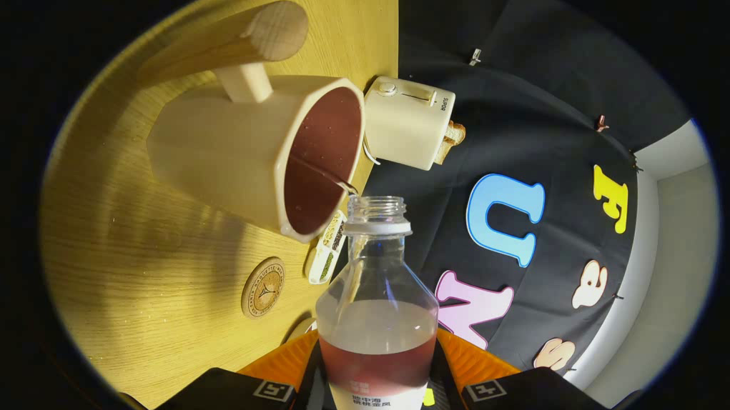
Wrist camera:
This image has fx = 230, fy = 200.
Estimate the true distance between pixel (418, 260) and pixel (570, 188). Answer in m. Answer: 0.779
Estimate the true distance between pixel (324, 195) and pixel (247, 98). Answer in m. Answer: 0.070
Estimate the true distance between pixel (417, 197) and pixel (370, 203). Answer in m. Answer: 0.672
